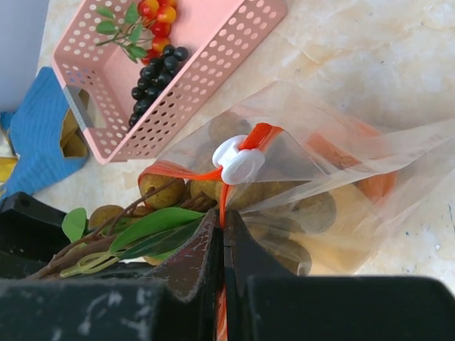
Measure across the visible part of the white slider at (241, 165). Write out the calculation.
True size ≈ 1.6 cm
Edges: (221, 144), (253, 177)
Size in the image = √((253 − 221)² + (177 − 144)²) = 46 px
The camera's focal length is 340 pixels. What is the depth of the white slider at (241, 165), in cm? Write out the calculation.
Distance = focal length × true size / size in the image = 340 × 1.6 / 46 = 11.8 cm
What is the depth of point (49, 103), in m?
0.547
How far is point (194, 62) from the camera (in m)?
0.352
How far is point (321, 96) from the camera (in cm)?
36.1
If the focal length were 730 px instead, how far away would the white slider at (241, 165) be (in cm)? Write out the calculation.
Distance = focal length × true size / size in the image = 730 × 1.6 / 46 = 25.4 cm
